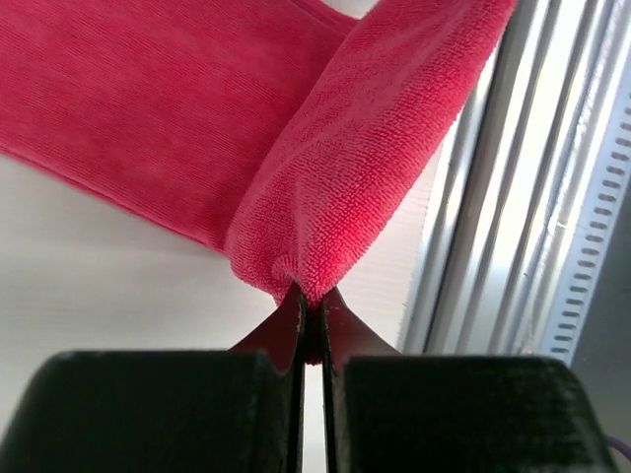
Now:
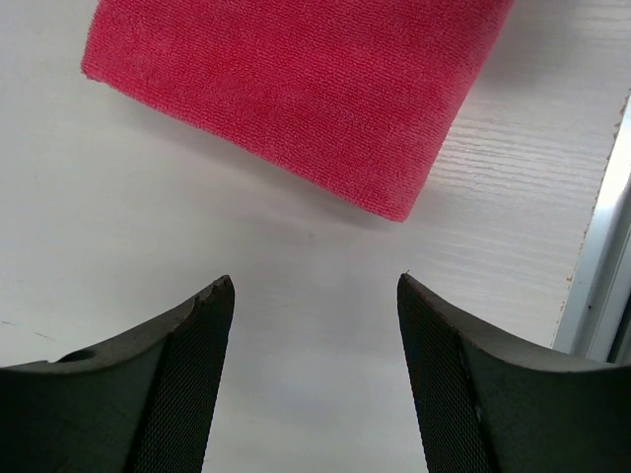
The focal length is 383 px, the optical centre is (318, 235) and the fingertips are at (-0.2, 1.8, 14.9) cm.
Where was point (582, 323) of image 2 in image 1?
[409, 330]
